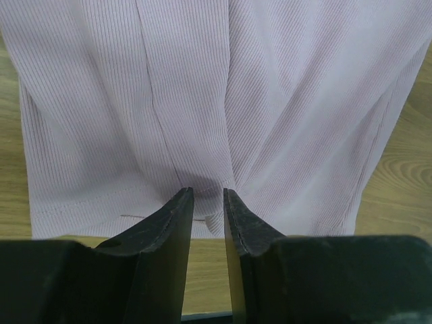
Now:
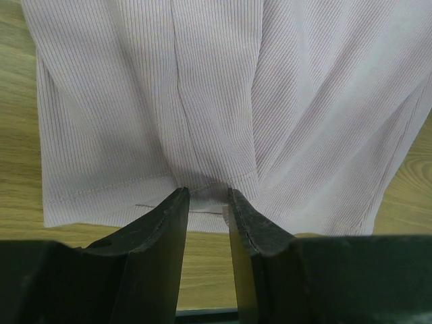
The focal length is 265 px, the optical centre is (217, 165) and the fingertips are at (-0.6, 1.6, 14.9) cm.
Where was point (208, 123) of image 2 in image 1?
[183, 136]
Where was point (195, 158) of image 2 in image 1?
[173, 170]
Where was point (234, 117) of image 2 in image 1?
[209, 130]
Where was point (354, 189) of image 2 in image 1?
[334, 191]
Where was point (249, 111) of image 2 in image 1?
[223, 123]
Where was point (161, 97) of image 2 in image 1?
[138, 114]
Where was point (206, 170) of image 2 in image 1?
[184, 180]
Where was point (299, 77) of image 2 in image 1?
[268, 89]
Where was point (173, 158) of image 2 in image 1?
[152, 170]
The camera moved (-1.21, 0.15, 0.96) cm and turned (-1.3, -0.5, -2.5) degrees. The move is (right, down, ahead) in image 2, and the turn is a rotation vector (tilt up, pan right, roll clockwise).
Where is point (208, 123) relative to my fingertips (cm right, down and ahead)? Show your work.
Match in image 1: (183, 136)
Lens distortion: small
With the camera's turn undone = (183, 136) rotated by (1.3, 0.5, 2.5) degrees = (187, 129)
Shift in x = 187 - 208 = -21 px
Pixels from centre = 187 - 217 = -30 px
Depth = (focal length × move right - pixels from centre × move ahead) / shift = (265 × (-1.21) - (-30) × 0.96) / (-21) = (-320.65 - (-28.8)) / (-21) = -291.85 / (-21) = 13.9 cm
Right of the camera = (x - centre x) × depth / focal length = (208 - 217) × 13.9 / 265 = -0.5 cm
Down from the camera = (y - centre y) × depth / focal length = (123 - 165) × 13.9 / 265 = -2.2 cm
Offset = (right, down, depth) - fingertips = (-0.5, -2.2, 13.9) - (-0.6, 1.6, 14.9) = (0.1, -3.8, -1.0) cm
Is that point where the fingertips would close? no
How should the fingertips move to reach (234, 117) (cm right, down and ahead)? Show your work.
Match in image 1: (209, 130)
Lens distortion: small
With the camera's turn undone = (209, 130) rotated by (1.3, 0.5, 2.5) degrees = (213, 124)
Shift in x = 213 - 234 = -21 px
Pixels from centre = 213 - 217 = -4 px
Depth = (focal length × move right - pixels from centre × move ahead) / shift = (265 × (-1.21) - (-4) × 0.96) / (-21) = (-320.65 - (-3.84)) / (-21) = -316.81 / (-21) = 15.1 cm
Right of the camera = (x - centre x) × depth / focal length = (234 - 217) × 15.1 / 265 = 1.0 cm
Down from the camera = (y - centre y) × depth / focal length = (117 - 165) × 15.1 / 265 = -2.7 cm
Offset = (right, down, depth) - fingertips = (1.0, -2.7, 15.1) - (-0.6, 1.6, 14.9) = (1.6, -4.3, 0.2) cm
Is that point where the fingertips would close? no
